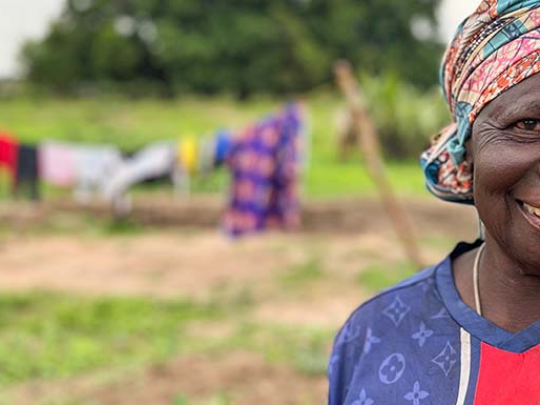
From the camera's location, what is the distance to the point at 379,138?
51.5 feet

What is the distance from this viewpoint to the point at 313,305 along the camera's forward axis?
685 centimetres

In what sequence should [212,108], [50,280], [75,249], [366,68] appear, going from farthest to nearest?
[366,68] > [212,108] > [75,249] > [50,280]

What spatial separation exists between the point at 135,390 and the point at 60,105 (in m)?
18.6

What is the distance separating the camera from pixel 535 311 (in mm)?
1154

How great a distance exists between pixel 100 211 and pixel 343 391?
10237mm

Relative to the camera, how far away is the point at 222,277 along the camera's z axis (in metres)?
7.95

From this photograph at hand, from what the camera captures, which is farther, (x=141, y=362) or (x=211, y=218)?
(x=211, y=218)

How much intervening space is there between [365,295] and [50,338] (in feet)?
9.02

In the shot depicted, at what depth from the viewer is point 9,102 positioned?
2275 cm

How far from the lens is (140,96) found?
26.2 m

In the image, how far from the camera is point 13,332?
604cm

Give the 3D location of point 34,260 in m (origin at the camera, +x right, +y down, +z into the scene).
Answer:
(-2.49, 0.61, 8.77)

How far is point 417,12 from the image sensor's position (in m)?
32.3

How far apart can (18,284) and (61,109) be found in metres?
14.3

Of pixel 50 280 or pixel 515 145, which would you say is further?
pixel 50 280

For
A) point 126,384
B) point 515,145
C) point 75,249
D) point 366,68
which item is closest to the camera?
point 515,145

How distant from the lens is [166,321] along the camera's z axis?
20.9 feet

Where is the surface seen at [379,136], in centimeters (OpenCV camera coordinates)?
(210, -127, 1559)

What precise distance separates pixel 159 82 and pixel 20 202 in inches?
659

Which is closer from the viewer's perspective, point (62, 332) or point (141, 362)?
point (141, 362)

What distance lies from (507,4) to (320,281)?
6547mm

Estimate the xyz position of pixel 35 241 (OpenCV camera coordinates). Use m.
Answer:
(-2.79, 0.47, 9.87)
